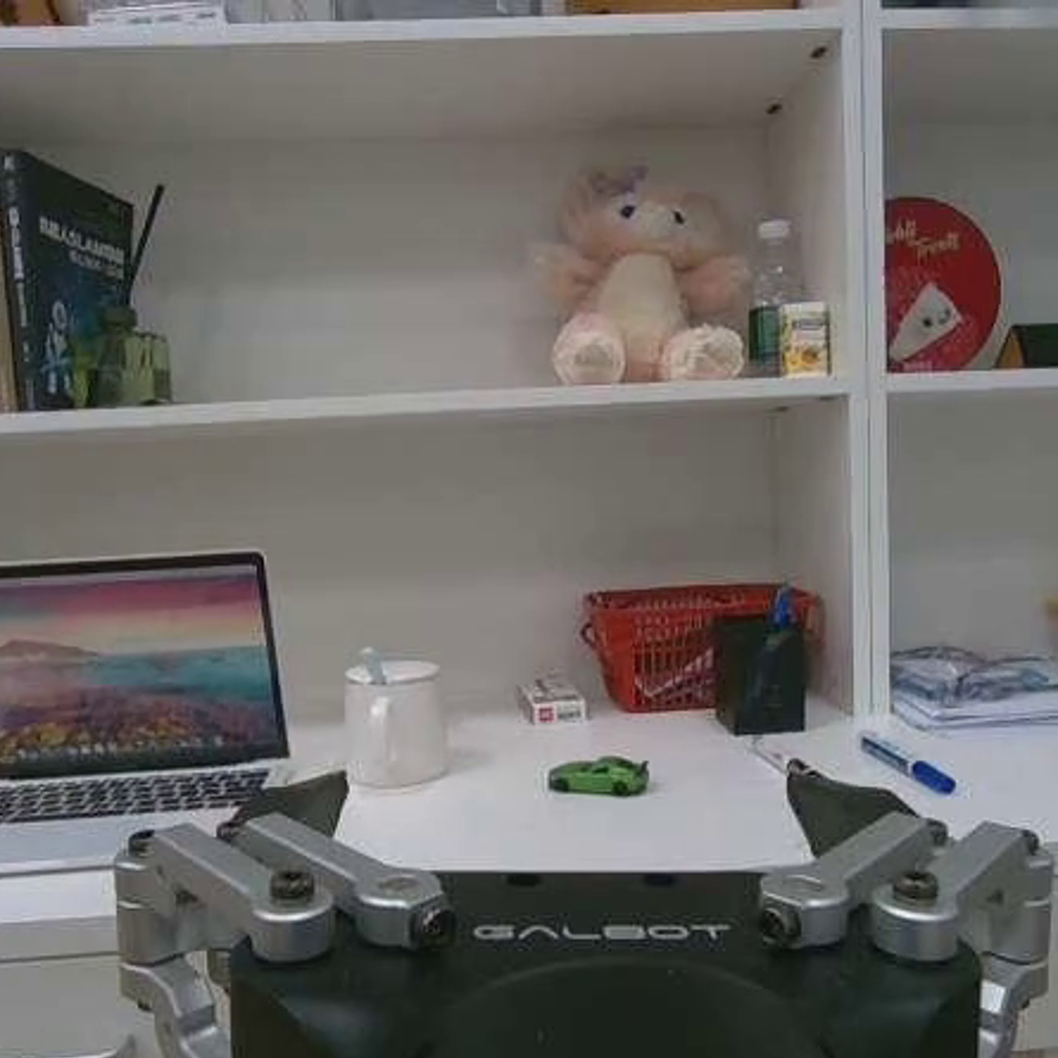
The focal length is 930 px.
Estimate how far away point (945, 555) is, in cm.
120.1
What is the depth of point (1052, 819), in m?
0.656
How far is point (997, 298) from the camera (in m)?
1.092
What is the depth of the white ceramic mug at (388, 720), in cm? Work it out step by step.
Actual size ~ 8.5 cm
Edges: (345, 720), (443, 720)
Size in the image = 443 - 345 = 98 px
Depth = focal length * actual size / size in the image = 930 * 8.5 / 98 = 80.7 cm
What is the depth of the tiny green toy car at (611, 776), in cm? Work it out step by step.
Actual size ~ 8.0 cm
Edges: (550, 776), (647, 776)
Size in the image = 647 - 550 = 97 px
Depth = focal length * actual size / size in the image = 930 * 8.0 / 97 = 76.7 cm
